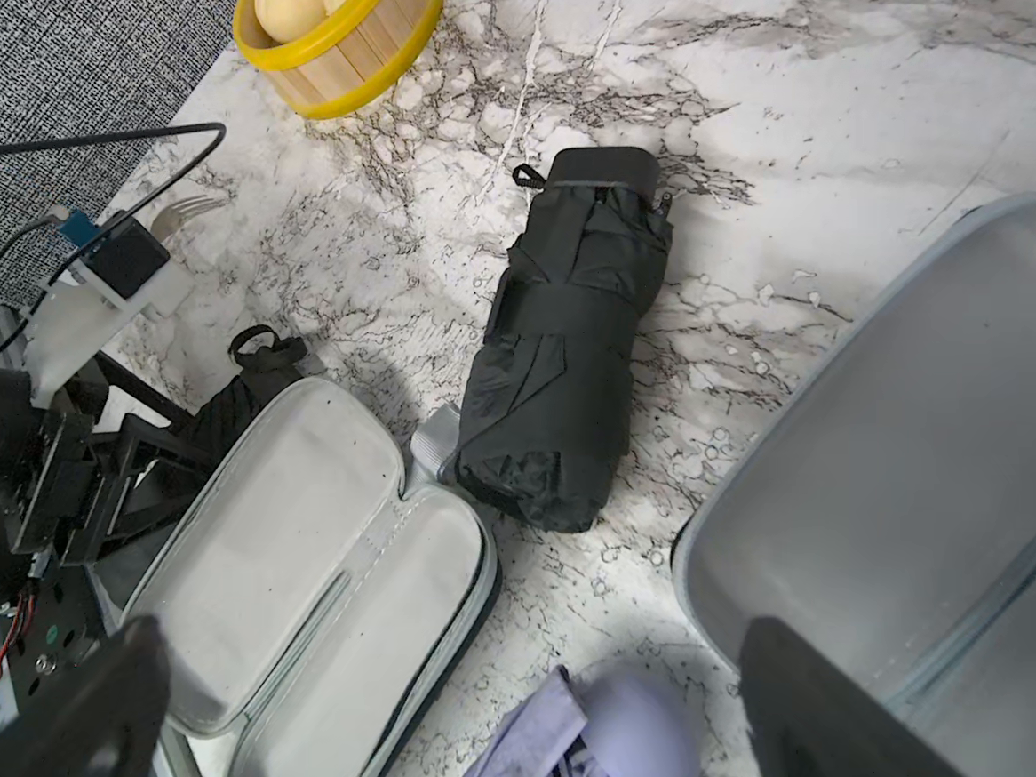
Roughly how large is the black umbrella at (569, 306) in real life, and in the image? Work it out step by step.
Real span ≈ 17.0 cm
Edge pixels: (524, 520), (603, 148)
Span in the image = √((603 - 524)² + (520 - 148)²) = 380 px
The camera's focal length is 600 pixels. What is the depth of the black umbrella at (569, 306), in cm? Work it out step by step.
Depth = focal length × real span / span in the image = 600 × 17.0 / 380 = 26.8 cm
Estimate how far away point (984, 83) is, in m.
0.269
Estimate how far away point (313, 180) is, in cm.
47.2
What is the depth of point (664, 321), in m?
0.293
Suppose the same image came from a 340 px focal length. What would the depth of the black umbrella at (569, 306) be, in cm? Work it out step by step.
Depth = focal length × real span / span in the image = 340 × 17.0 / 380 = 15.2 cm
